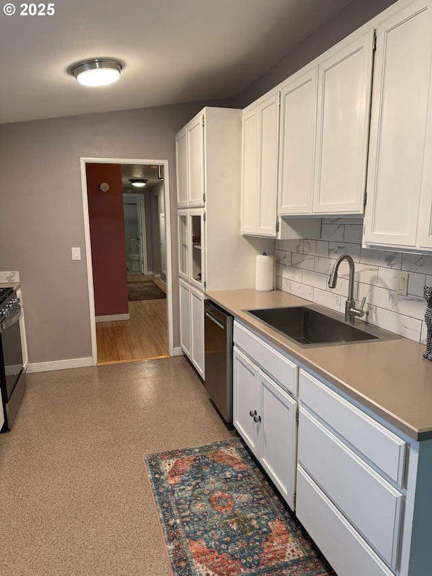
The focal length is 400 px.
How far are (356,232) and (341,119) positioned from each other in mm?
677

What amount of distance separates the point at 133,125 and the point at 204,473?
3.14m

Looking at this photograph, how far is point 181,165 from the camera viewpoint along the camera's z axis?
12.5 feet

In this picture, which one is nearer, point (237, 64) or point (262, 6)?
point (262, 6)

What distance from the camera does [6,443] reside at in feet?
8.96

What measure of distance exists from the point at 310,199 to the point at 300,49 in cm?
131

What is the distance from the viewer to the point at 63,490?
226 cm

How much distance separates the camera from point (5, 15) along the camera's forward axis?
160cm

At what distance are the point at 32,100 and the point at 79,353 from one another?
233 cm

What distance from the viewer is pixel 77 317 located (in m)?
4.00

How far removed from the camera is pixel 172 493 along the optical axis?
2199 millimetres

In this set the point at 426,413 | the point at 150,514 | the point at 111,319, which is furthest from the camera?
the point at 111,319

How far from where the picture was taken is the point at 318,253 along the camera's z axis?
2699 mm

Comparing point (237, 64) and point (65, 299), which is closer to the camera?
point (237, 64)

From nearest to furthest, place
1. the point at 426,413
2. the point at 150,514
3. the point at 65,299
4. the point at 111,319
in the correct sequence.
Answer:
the point at 426,413 < the point at 150,514 < the point at 65,299 < the point at 111,319

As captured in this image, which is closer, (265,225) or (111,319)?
(265,225)

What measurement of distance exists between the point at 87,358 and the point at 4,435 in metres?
1.33

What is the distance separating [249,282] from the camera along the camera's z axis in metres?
3.33

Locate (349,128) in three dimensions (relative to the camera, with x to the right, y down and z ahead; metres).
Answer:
(0.60, -0.72, 1.81)

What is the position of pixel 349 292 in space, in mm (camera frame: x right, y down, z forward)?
(741, 26, 2227)

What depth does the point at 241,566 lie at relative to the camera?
174 cm

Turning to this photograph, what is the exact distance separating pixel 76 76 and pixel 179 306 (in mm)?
2381

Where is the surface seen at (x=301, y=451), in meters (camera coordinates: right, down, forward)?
(0.38, 0.73, 1.79)
